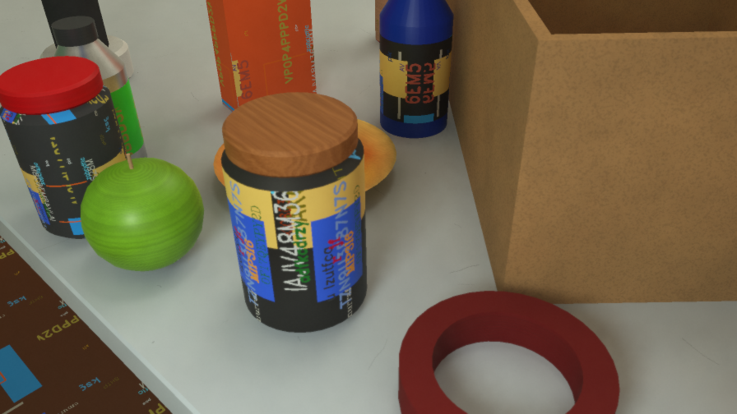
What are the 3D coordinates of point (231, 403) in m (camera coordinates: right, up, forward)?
(-0.073, -0.105, 0.339)

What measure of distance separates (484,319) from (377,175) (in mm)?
168

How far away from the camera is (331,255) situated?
1.136 feet

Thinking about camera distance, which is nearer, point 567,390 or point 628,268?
point 567,390

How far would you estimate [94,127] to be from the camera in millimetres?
418

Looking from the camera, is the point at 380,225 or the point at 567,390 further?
the point at 380,225

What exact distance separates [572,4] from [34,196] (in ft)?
1.805

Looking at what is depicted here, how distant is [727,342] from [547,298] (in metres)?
0.103

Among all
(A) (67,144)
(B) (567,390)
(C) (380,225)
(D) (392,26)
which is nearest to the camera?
(B) (567,390)

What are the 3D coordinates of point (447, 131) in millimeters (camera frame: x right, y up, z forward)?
(72, 69, 582)

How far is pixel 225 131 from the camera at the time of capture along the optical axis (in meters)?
0.326

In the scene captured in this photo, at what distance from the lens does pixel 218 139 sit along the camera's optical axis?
57.6 centimetres

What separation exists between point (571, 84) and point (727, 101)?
0.263 feet

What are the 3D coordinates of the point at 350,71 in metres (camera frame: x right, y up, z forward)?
(-0.019, 0.147, 0.696)

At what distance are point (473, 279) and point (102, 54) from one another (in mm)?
324

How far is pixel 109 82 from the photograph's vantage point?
48.7 centimetres

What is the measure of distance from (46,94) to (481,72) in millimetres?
285

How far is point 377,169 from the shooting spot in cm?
50.3

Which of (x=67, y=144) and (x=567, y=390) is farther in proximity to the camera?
(x=67, y=144)

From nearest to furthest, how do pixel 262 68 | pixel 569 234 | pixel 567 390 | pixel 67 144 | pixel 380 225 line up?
pixel 567 390 → pixel 569 234 → pixel 67 144 → pixel 380 225 → pixel 262 68

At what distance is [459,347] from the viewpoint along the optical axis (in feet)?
1.207

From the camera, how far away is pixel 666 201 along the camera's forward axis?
1.158ft

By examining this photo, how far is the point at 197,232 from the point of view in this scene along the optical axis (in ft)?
1.374
